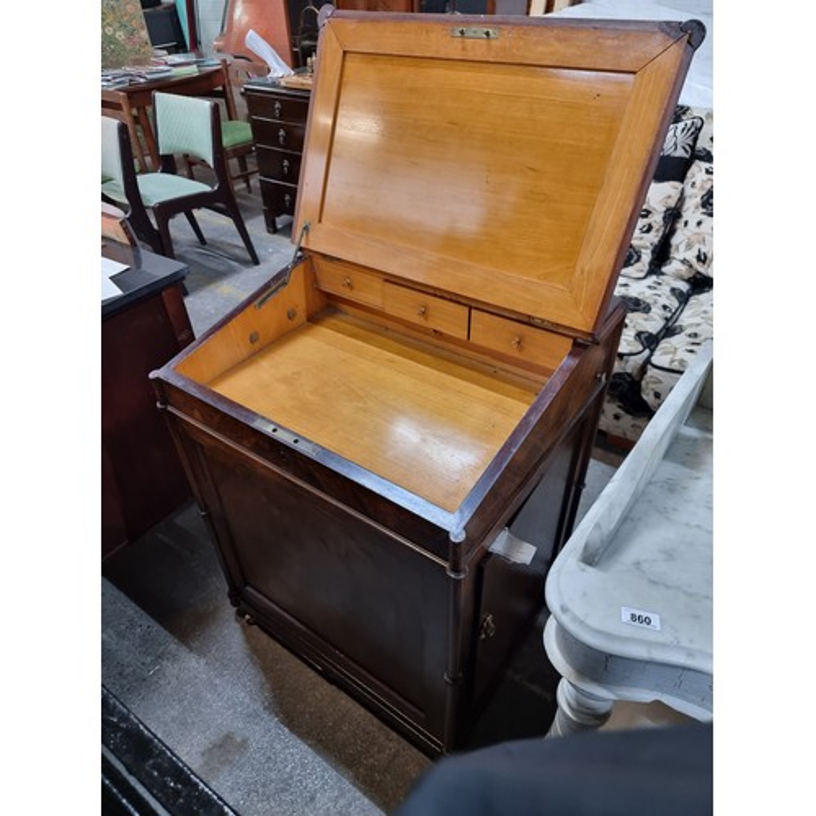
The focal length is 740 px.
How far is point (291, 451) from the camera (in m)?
1.044
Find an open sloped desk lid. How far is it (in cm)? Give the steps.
Pixel: (488, 152)
Edge pixels: (306, 162), (661, 142)
Size in the image = sqrt((661 - 306)**2 + (162 - 142)**2) = 356 px
Real size ~ 52.5 cm
Distance from the camera = focal length * real size / size in the image = 740 * 52.5 / 356 = 109.1 cm
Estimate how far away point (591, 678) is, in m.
0.958
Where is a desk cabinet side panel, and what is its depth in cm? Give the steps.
Pixel: (333, 583)
Edge pixels: (183, 443), (447, 697)
Size in the image = sqrt((447 - 183)**2 + (697 - 443)**2) = 366 px
Real size ~ 61.7 cm
Distance from the camera = focal length * real size / size in the image = 740 * 61.7 / 366 = 124.7 cm
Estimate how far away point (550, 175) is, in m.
1.054
